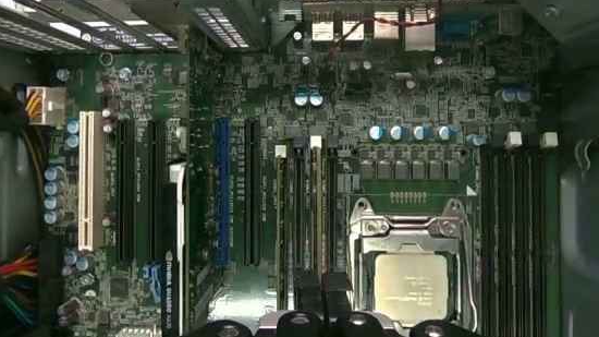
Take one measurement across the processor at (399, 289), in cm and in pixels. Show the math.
True span ≈ 4.4 cm
Opposite edges: (374, 289), (448, 289)
Apparent span = 448 - 374 = 74 px
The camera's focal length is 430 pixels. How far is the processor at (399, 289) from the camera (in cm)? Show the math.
Depth = focal length · true span / apparent span = 430 · 4.4 / 74 = 25.6 cm
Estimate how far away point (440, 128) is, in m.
0.261
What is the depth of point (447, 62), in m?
0.267
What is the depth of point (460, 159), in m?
0.265
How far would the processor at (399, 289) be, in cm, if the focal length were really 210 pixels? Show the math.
Depth = focal length · true span / apparent span = 210 · 4.4 / 74 = 12.5 cm
